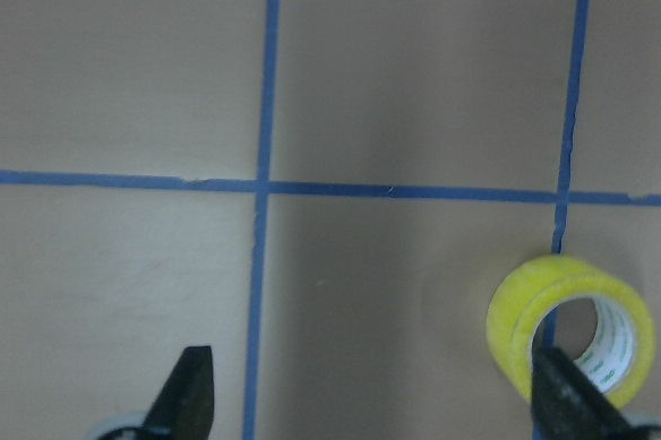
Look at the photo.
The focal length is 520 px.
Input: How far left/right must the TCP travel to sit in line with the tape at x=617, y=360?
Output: It's 0.208 m to the right.
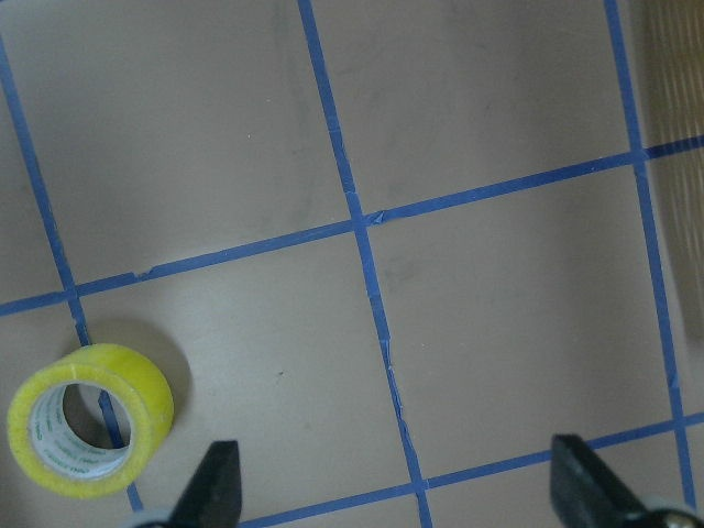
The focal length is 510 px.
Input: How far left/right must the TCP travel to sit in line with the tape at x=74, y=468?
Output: It's 0.238 m to the left.
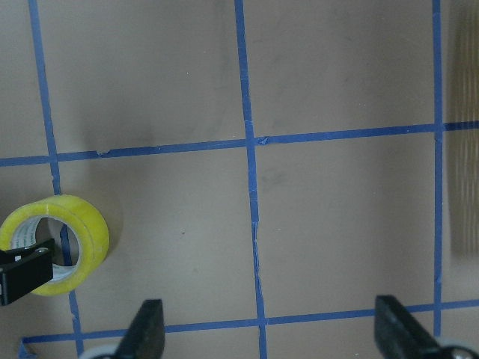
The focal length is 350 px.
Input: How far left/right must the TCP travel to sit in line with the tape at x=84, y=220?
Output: It's 0.193 m to the left.
